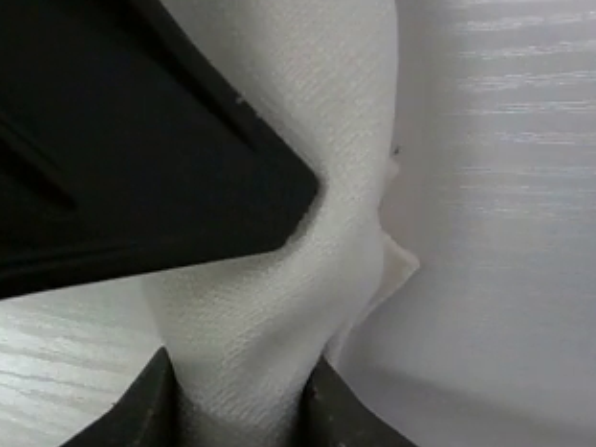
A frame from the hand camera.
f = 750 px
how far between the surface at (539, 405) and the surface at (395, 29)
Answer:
69 mm
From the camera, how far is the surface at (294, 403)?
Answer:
122 mm
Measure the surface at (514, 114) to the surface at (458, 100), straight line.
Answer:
9 mm
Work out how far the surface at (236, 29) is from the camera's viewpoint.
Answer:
114 mm
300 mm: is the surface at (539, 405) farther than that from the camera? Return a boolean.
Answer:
false
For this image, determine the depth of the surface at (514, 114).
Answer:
125 mm
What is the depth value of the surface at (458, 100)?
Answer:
128 mm
